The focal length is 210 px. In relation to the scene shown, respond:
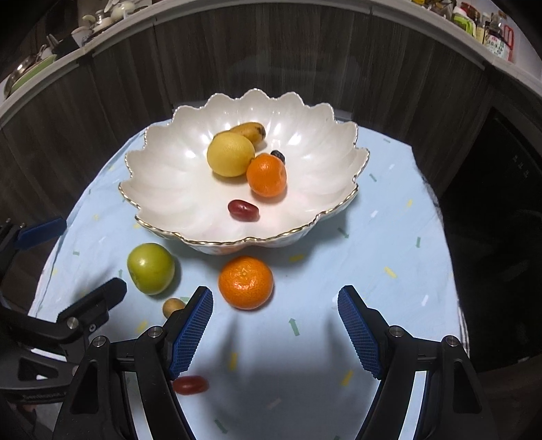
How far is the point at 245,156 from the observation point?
0.745 feet

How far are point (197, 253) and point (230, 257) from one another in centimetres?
3.5

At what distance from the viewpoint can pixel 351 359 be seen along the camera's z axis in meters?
0.140

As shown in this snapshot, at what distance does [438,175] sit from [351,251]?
64.1 centimetres

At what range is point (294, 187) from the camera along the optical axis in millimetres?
254

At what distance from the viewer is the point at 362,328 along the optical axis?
0.076 meters

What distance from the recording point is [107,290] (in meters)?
0.090

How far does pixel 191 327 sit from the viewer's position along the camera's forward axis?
81mm

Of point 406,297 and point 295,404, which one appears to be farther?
point 406,297

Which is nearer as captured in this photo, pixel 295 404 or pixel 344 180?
pixel 295 404

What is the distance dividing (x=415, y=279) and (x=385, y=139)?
260 mm

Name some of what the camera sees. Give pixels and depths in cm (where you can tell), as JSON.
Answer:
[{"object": "green apple", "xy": [150, 268], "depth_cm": 15.6}, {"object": "dark appliance", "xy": [512, 201]}, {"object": "red grape tomato", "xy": [243, 210], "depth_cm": 21.1}, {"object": "brownish fruit", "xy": [251, 131], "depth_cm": 26.8}, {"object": "lemon", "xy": [231, 154], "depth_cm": 22.5}, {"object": "white scalloped bowl", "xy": [161, 188], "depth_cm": 23.6}]

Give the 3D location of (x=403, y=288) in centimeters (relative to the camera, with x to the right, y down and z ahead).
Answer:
(13.1, 6.6, 17.3)

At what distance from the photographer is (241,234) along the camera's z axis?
0.207m

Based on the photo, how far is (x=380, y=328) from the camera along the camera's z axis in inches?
2.81

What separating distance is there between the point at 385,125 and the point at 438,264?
484 millimetres

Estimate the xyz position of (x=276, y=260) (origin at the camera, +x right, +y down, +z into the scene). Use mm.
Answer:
(5, 39, 200)

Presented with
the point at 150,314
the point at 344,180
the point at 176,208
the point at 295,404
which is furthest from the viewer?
the point at 176,208
